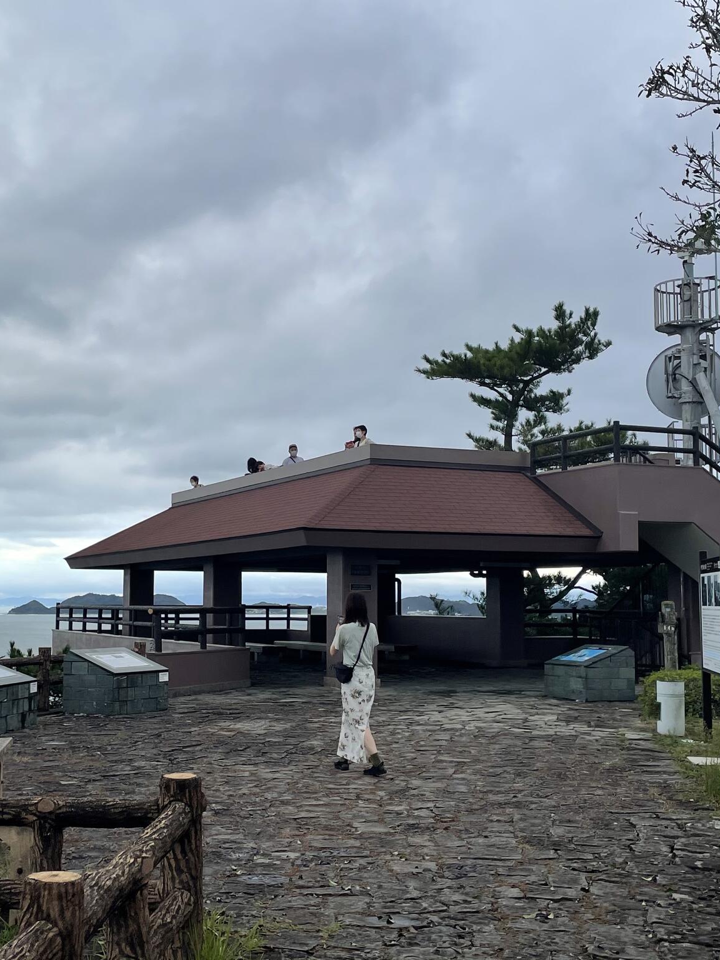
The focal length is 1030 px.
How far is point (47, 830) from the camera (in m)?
5.180
